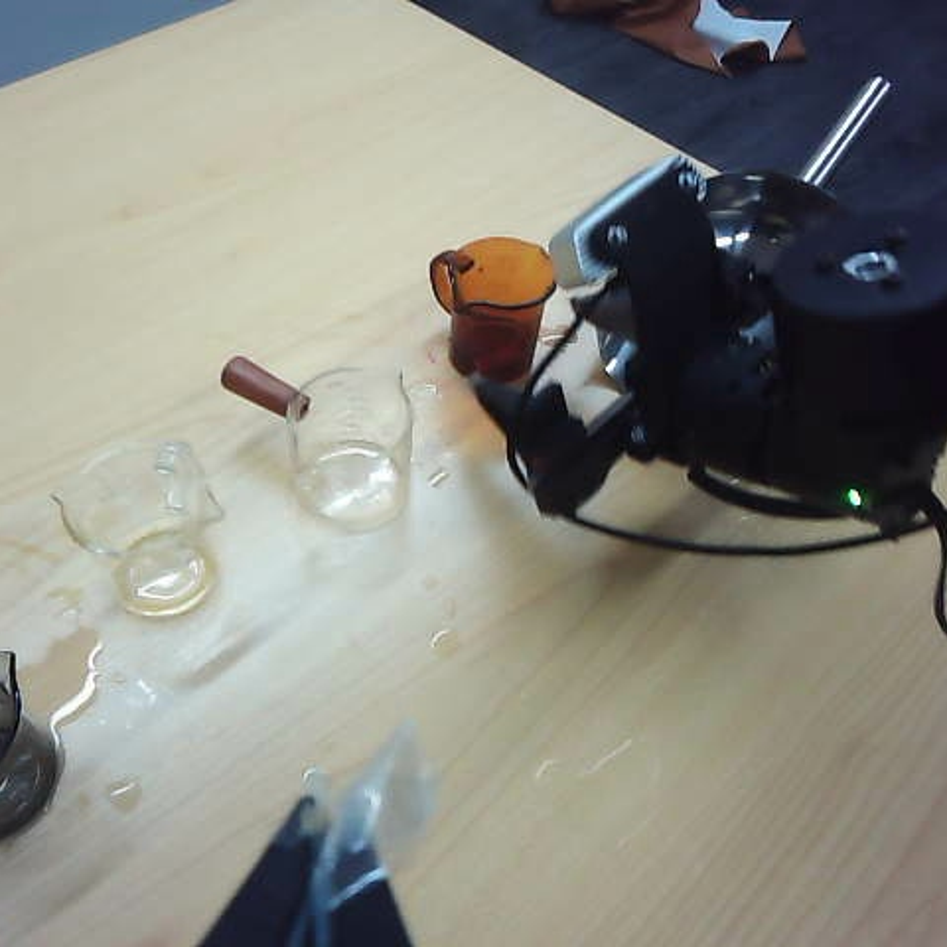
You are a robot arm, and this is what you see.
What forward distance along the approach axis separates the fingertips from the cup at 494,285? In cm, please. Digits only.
40.4
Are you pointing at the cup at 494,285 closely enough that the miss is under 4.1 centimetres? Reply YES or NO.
NO
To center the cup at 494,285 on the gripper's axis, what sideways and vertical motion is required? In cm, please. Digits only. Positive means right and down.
(5.0, 6.3)
